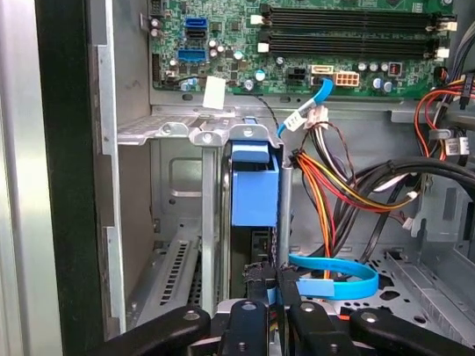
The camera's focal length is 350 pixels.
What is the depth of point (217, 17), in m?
0.284
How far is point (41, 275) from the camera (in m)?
0.344
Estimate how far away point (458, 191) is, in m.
0.267
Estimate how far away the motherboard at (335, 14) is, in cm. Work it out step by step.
Actual size ≈ 24.3 cm
Edge pixels: (149, 11), (452, 16)
Size in pixels = √((452 - 149)² + (16 - 11)²) = 303 px
Depth = focal length × actual size / size in pixels = 350 × 24.3 / 303 = 28.1 cm
